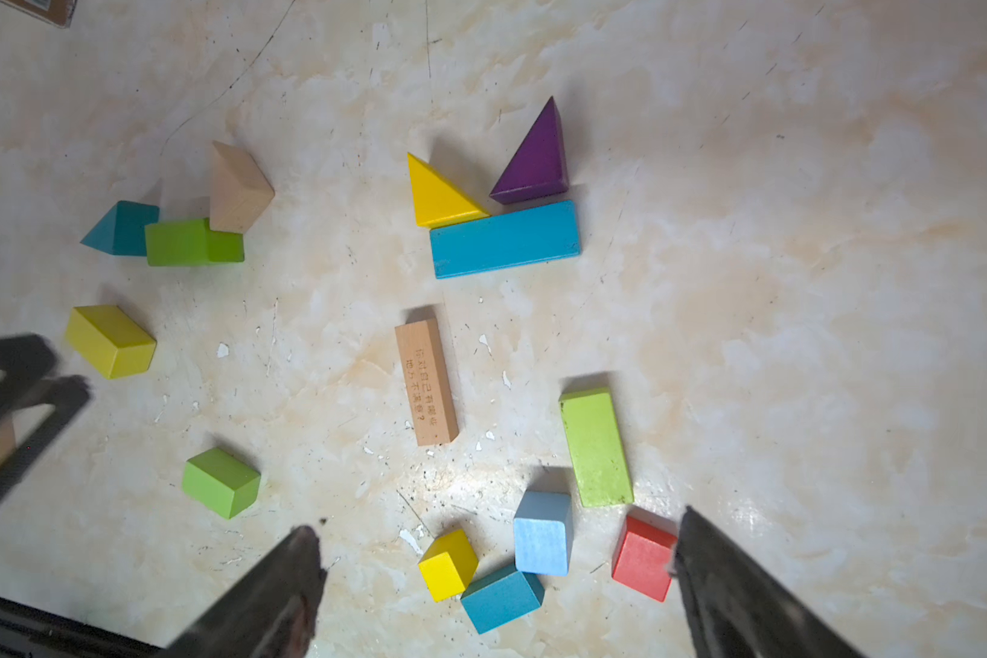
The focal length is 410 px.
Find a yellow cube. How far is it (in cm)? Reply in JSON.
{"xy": [105, 335], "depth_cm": 32.6}
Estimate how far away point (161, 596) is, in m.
0.371
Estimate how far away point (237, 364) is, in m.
0.326
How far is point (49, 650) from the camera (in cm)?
40.9
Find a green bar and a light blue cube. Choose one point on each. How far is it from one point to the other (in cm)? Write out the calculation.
Green bar: pixel (588, 408), depth ≈ 23.4 cm
Light blue cube: pixel (543, 518), depth ≈ 23.1 cm
Offset across the image ≈ 6.4 cm
Depth offset = 23.4 - 23.1 = 0.3 cm
Straight-line distance = √(offset across the image² + depth offset²) = √(6.4² + 0.3²) = 6.4 cm
